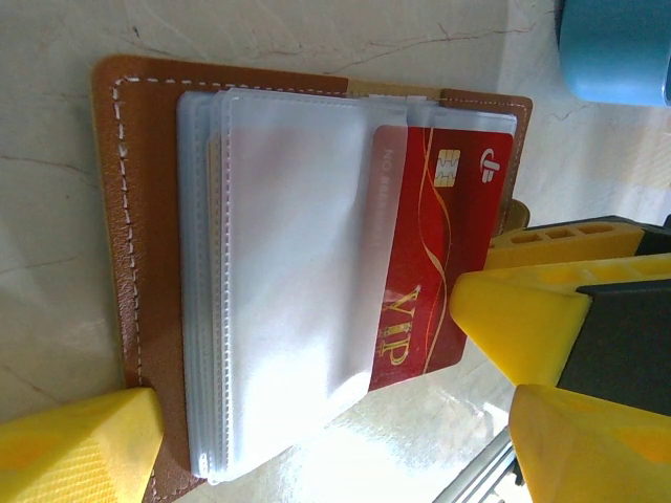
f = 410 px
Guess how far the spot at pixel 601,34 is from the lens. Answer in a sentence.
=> The spot at pixel 601,34 lies at roughly 6 inches from the camera.
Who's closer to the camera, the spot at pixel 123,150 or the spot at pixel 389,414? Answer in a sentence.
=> Of the spot at pixel 123,150 and the spot at pixel 389,414, the one in front from the camera's view is the spot at pixel 123,150.
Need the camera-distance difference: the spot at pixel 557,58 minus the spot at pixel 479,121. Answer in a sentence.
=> The camera's distance to the spot at pixel 557,58 is greater than its distance to the spot at pixel 479,121 by 3 inches.
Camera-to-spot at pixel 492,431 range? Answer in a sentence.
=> The z-distance from the camera to the spot at pixel 492,431 is 12 inches.
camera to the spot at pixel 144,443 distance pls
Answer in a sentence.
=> The picture puts the spot at pixel 144,443 at a depth of 3 inches.
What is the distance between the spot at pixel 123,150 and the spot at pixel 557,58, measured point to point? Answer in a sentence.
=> The real-world distance between the spot at pixel 123,150 and the spot at pixel 557,58 is approximately 8 inches.
